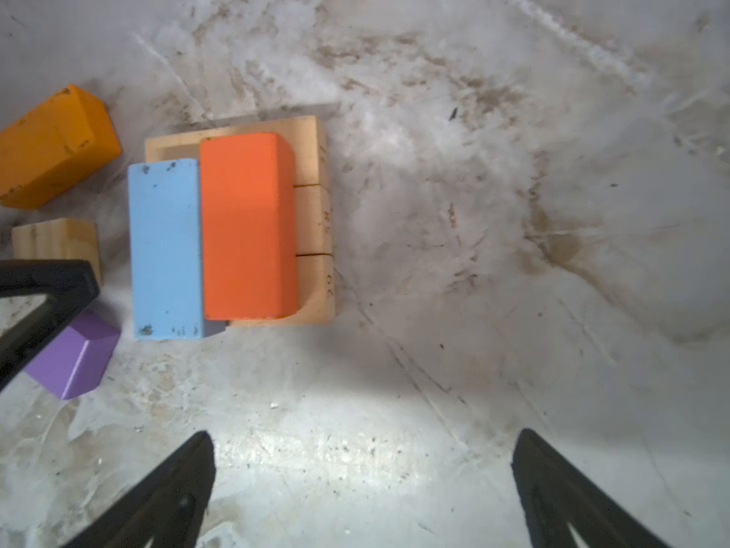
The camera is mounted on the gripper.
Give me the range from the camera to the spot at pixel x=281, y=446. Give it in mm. 137 millimetres.
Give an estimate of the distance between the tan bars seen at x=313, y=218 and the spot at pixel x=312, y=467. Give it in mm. 100 millimetres.
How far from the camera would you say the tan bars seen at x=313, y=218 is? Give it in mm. 118 millimetres.
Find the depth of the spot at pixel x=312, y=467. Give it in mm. 135 millimetres.
